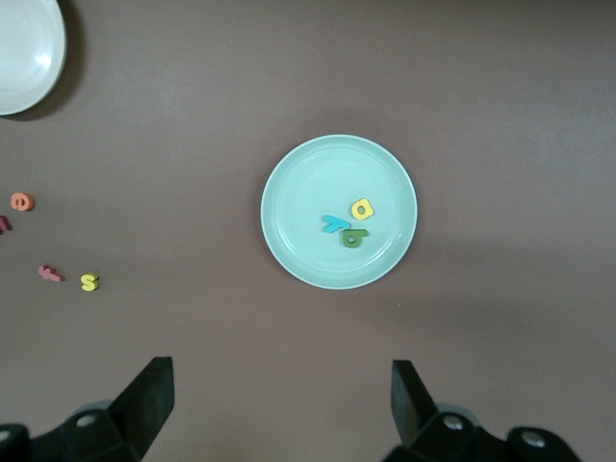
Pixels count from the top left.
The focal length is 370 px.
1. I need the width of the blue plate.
About 19.8 cm
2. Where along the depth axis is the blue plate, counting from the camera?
About 48.1 cm
